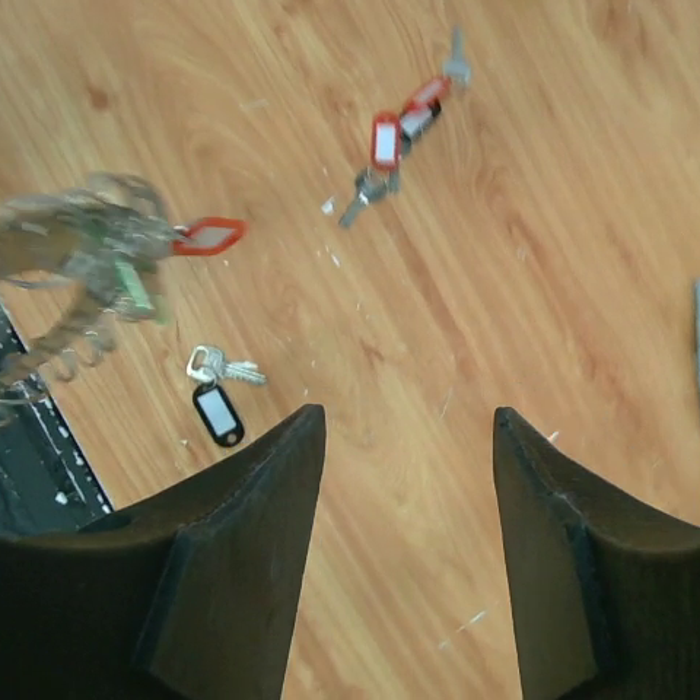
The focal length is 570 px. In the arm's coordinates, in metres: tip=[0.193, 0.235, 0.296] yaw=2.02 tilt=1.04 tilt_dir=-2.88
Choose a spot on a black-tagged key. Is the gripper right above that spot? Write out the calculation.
Black-tagged key: pixel (210, 400)
Spot straight below the gripper: (306, 426)
Gap right in the image: about -0.066 m
Gap up in the image: about 0.019 m
Image right, in the arm's axes = (cos(yaw), sin(yaw)) = (cos(2.02), sin(2.02)) = (-0.434, 0.901)
Image up, in the arm's axes = (-sin(yaw), cos(yaw)) = (-0.901, -0.434)
Move = gap right * image right + gap up * image up = -0.066 * (-0.434, 0.901) + 0.019 * (-0.901, -0.434) = (0.012, -0.068) m
Goal = tip + move = (0.193, 0.235) + (0.012, -0.068) = (0.205, 0.167) m
Distance to move = sqrt(0.012^2 + (-0.068)^2) = 0.069 m
Lined up (within 0.02 m)? 0.069 >= 0.02, so no
